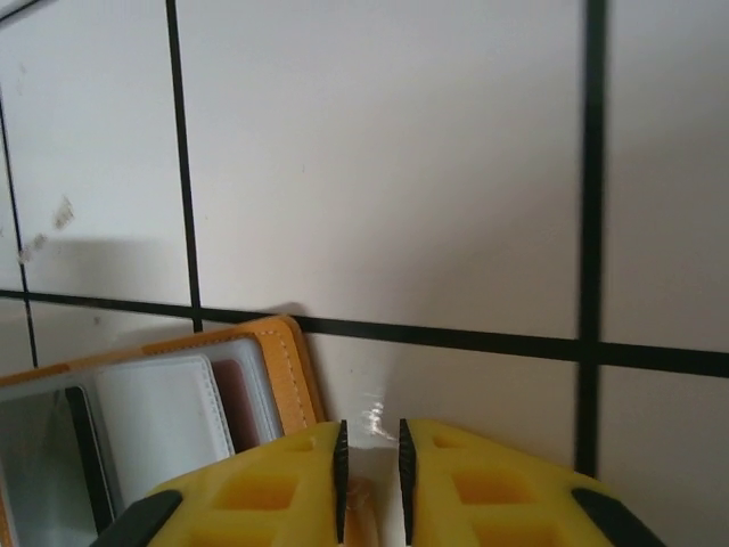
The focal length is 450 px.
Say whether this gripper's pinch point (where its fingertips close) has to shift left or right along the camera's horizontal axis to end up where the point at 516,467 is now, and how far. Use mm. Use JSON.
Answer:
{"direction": "right", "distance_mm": 21}

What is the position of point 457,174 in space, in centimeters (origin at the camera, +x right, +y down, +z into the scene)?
(1.8, -2.0, 8.5)

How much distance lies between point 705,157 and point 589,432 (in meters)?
0.048

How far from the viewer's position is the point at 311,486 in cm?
6.5

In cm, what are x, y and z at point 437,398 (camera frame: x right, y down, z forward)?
(1.5, 2.5, 9.3)

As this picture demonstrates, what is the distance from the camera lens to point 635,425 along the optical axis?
2.96 inches

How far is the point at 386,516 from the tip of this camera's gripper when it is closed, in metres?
0.023

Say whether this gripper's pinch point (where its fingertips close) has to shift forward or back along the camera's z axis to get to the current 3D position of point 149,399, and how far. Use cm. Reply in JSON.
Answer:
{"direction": "forward", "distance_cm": 2.8}

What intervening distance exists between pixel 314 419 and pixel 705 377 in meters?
0.074

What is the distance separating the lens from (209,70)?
0.370ft

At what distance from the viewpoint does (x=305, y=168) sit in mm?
102

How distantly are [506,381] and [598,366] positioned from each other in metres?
0.016

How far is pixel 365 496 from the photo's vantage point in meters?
0.103

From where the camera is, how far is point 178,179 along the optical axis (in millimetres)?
124

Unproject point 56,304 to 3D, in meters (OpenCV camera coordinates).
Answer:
(-0.115, 0.010, 0.166)

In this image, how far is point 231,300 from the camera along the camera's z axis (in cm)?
11.9

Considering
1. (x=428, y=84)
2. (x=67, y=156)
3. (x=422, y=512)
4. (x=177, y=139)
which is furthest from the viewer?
(x=67, y=156)

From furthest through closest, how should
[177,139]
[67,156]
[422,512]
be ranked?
1. [67,156]
2. [177,139]
3. [422,512]

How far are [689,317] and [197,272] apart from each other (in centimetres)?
11.2

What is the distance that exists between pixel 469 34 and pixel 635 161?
1.42 inches

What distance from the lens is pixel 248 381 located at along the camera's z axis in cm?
10.6

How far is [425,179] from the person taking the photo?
88mm

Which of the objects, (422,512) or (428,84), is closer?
(422,512)

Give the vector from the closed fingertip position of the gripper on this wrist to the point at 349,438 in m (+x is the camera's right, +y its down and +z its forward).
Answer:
(-0.006, 0.003, 0.013)

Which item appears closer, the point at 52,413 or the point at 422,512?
the point at 422,512

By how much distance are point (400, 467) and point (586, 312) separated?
0.153ft

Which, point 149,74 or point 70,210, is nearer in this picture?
point 149,74
